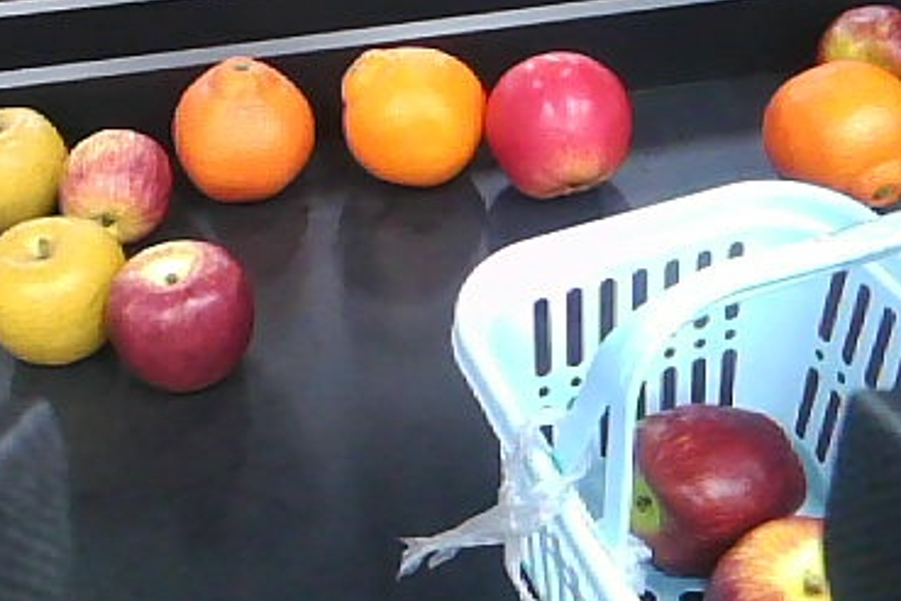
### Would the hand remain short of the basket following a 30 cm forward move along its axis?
No

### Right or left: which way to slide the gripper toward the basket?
Right

